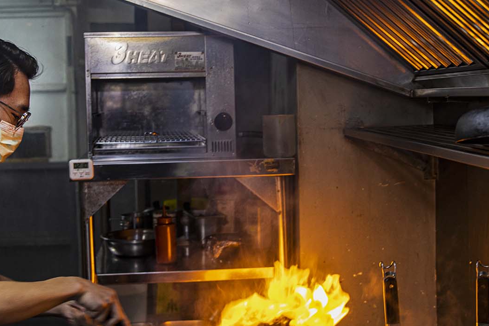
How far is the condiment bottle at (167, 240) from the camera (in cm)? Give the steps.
Edge pixels: (164, 210), (166, 264)
Physical span ≈ 24.5 cm
Span in pixels = √((166 - 164)² + (264 - 210)²) = 54 px
Focal length ≈ 630 px
Depth = focal length · physical span / span in pixels = 630 · 24.5 / 54 = 285.8 cm
